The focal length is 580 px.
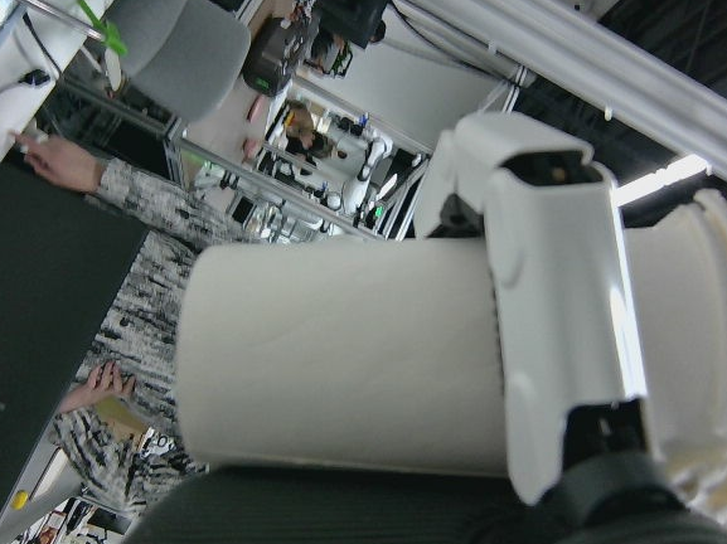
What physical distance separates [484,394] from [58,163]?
3.757ft

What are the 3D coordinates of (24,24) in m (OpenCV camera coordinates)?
(-0.537, -0.393, 0.925)

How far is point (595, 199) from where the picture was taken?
84 mm

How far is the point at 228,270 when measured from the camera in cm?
12.0

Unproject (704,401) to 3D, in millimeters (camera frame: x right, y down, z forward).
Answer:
(59, 22, 100)

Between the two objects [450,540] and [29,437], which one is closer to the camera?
[450,540]

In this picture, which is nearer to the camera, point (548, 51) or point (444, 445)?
point (444, 445)

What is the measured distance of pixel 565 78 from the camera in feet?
1.834

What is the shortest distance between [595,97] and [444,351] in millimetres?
546

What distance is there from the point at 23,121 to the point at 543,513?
121.3 centimetres

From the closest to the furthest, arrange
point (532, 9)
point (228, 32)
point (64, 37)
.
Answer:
point (532, 9), point (64, 37), point (228, 32)

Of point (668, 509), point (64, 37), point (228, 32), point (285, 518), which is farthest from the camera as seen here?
point (228, 32)

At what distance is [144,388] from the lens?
1.095 meters

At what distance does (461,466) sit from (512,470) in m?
0.016

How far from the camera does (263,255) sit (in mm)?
124

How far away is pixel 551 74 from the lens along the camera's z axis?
0.557 metres

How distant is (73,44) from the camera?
3.646 feet

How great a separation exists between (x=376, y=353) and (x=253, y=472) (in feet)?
0.108

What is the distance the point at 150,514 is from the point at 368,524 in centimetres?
3.7

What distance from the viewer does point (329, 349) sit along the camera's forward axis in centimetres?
10.5

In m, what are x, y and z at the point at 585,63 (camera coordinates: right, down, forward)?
(0.208, -0.196, 0.549)

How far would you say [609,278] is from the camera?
0.267 feet

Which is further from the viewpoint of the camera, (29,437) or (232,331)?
(29,437)
